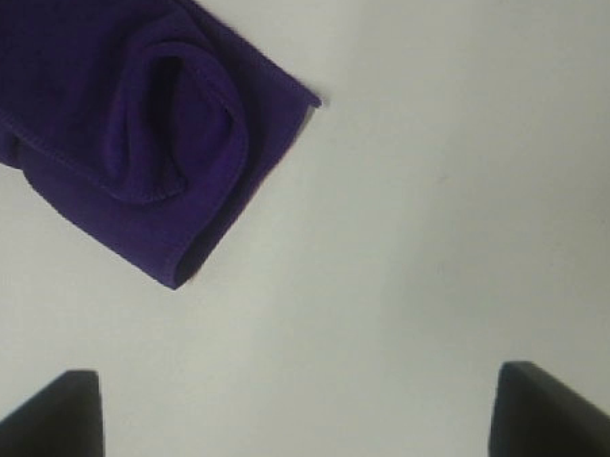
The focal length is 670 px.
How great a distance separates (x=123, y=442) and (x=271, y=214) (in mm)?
133

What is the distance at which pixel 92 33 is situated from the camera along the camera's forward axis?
0.30 m

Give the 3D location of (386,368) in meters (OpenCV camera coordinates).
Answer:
(0.037, 0.064, 0.311)

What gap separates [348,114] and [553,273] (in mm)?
115

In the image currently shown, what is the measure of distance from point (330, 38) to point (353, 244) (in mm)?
95

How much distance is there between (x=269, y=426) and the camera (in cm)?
31.8

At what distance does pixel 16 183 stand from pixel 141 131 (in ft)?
0.27

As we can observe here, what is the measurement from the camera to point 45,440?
9.4 centimetres

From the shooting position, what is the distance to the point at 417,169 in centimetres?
30.7

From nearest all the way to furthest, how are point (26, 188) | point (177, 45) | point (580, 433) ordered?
point (580, 433)
point (177, 45)
point (26, 188)

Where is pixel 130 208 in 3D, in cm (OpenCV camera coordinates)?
(-7.9, -0.9, 30.6)

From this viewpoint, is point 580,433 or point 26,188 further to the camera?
point 26,188

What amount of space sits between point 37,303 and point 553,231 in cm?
24.6

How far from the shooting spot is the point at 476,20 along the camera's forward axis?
0.995ft

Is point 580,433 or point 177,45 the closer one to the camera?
point 580,433

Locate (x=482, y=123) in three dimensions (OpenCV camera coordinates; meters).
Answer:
(0.079, -0.046, 0.303)

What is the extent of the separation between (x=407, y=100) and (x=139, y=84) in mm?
119

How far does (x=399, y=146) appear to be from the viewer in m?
0.31

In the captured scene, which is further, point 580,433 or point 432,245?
point 432,245

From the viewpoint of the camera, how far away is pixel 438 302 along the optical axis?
1.007ft

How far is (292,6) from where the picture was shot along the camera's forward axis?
31.4 centimetres

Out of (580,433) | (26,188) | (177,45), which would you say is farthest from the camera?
(26,188)

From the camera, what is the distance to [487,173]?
0.995ft
